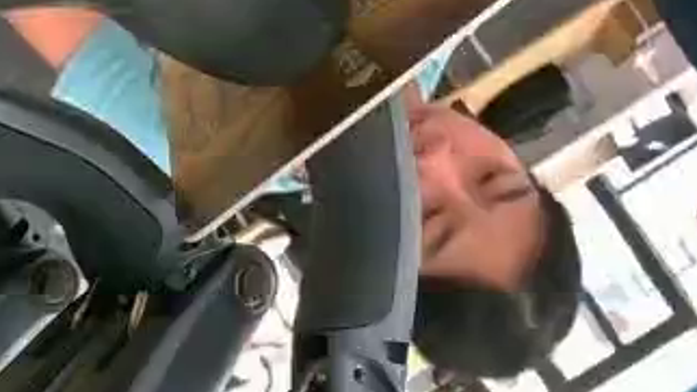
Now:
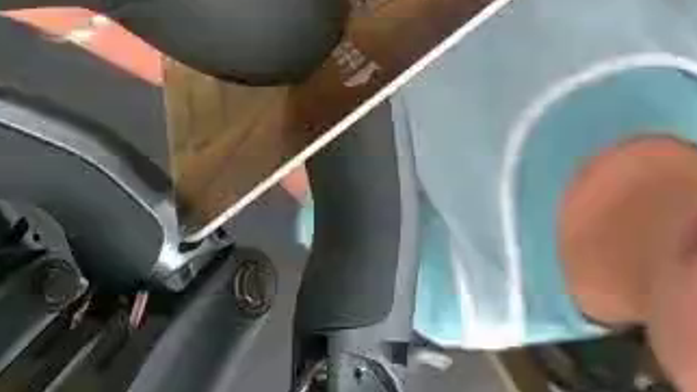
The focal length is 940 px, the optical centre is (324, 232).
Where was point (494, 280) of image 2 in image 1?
hidden
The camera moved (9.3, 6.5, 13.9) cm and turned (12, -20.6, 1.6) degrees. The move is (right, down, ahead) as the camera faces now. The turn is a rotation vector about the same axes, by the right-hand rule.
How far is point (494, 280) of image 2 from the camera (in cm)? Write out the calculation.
Match in image 1: hidden, so can't triangulate
Depth by eye ≈ 69.6 cm
